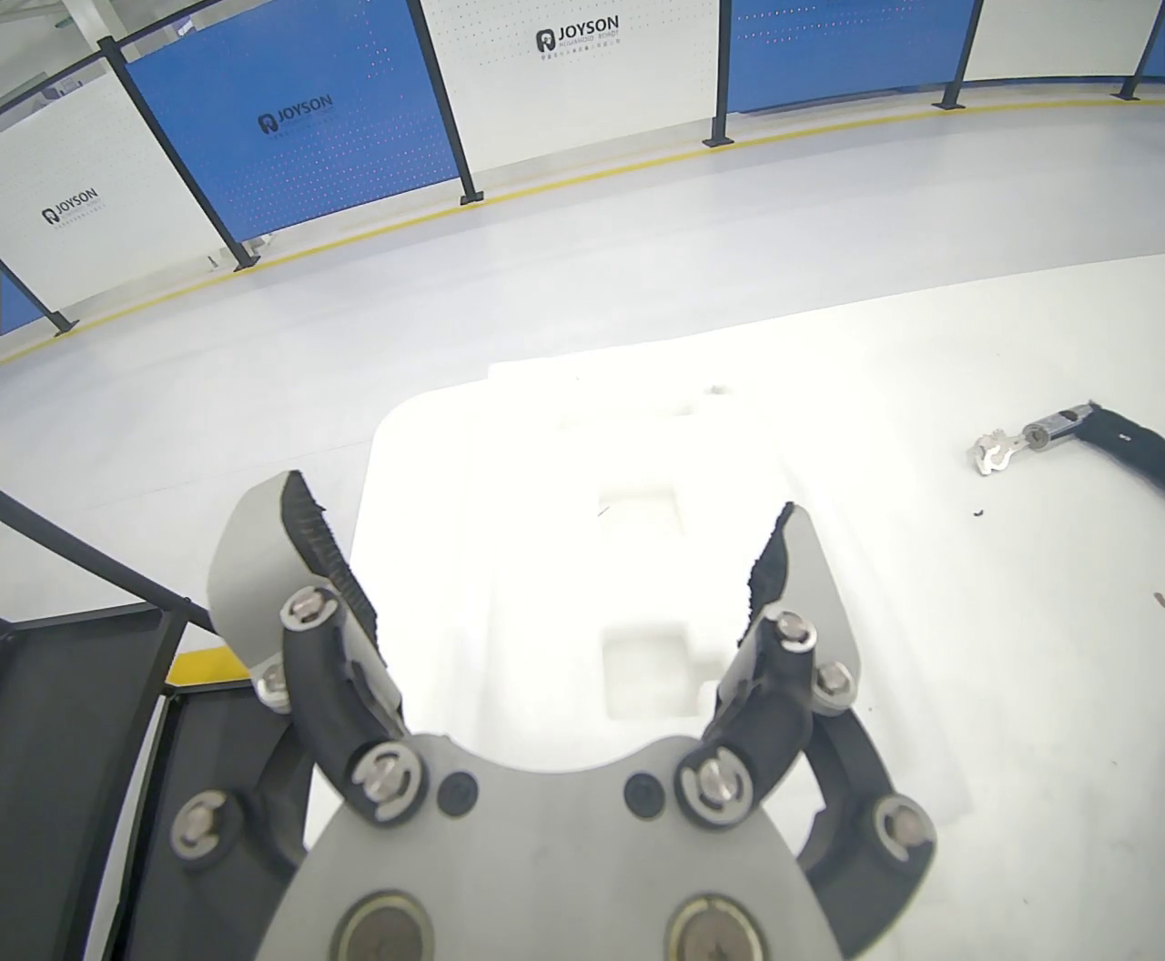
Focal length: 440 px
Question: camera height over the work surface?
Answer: 24.3 centimeters

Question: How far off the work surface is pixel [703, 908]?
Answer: 17.6 centimeters

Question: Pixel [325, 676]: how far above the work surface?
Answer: 17.3 centimeters

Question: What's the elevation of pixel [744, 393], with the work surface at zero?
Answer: 0.0 centimeters

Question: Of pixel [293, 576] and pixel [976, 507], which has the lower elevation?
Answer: Pixel [976, 507]

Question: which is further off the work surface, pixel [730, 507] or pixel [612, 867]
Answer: Pixel [612, 867]

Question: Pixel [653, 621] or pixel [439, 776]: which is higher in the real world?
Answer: Pixel [439, 776]

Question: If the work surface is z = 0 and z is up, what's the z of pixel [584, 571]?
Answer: 3.6 centimeters

